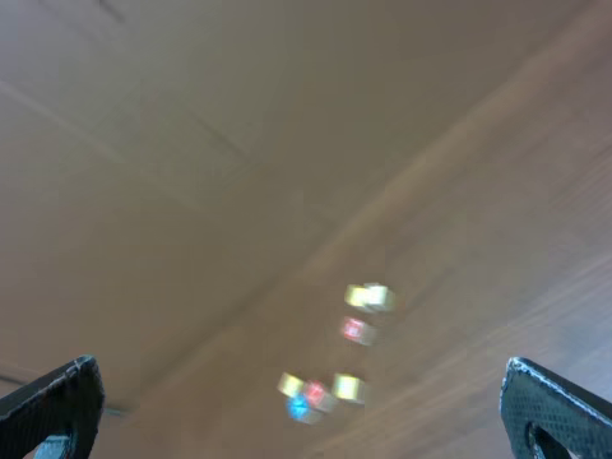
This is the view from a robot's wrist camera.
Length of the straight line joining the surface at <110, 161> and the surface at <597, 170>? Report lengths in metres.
0.72
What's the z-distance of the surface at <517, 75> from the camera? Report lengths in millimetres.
699
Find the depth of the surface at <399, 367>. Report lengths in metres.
0.59
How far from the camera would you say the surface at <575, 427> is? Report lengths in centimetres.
7
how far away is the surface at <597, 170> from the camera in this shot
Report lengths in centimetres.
52
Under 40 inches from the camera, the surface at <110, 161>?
yes
